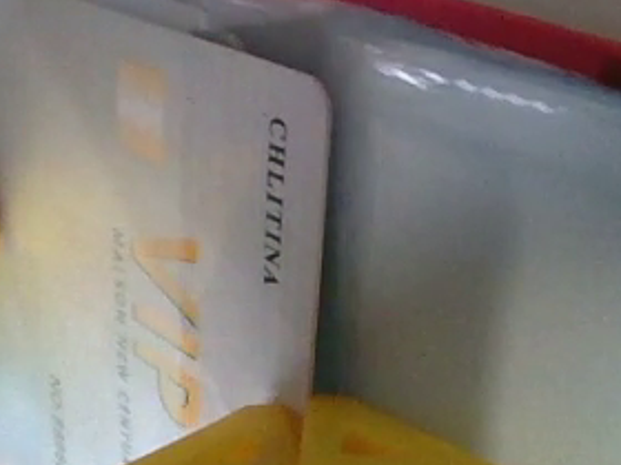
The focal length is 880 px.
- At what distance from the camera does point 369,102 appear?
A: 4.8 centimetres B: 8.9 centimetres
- B: 8.9 centimetres
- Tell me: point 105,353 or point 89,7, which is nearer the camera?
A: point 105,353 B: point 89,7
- B: point 89,7
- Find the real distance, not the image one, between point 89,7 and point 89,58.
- 0.6 centimetres
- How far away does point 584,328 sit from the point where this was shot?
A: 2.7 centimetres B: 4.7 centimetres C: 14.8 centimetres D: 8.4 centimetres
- D: 8.4 centimetres
